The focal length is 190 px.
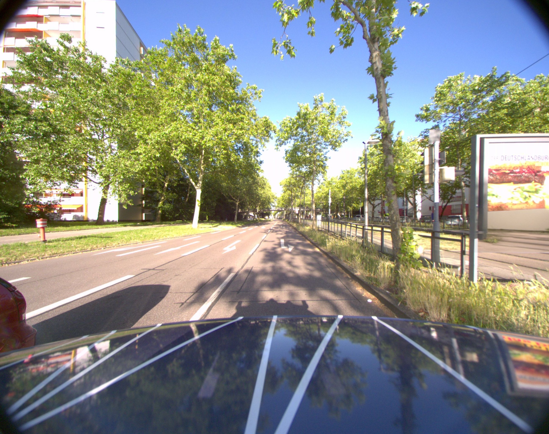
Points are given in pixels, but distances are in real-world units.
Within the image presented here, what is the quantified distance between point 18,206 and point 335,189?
50.8 m

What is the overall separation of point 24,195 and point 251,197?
4398cm

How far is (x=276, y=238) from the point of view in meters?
15.0

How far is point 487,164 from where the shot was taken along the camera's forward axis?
314 cm

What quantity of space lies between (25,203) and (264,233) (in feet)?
60.0

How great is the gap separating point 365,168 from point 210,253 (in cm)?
804

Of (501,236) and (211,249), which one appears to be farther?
(211,249)

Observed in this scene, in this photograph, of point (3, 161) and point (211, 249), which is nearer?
point (211, 249)

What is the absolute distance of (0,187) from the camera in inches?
524

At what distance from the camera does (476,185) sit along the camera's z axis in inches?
126

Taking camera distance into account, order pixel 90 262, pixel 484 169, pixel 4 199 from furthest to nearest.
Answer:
pixel 4 199 → pixel 90 262 → pixel 484 169

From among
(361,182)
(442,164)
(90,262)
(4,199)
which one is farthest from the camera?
(361,182)

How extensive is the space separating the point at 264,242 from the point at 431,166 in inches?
373

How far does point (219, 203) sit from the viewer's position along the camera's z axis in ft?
179

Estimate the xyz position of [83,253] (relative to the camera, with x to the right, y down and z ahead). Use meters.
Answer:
(-9.59, 1.71, 9.64)

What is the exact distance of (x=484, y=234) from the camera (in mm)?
3178

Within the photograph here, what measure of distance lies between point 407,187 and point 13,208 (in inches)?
961

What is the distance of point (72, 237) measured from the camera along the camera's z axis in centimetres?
1251

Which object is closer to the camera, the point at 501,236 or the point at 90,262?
the point at 501,236

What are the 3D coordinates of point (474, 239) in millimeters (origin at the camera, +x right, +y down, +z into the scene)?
(3330, 336, 3231)

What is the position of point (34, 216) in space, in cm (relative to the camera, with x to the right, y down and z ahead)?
(-2070, -23, 1657)

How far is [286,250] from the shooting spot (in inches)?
380

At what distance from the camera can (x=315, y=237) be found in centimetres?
1129
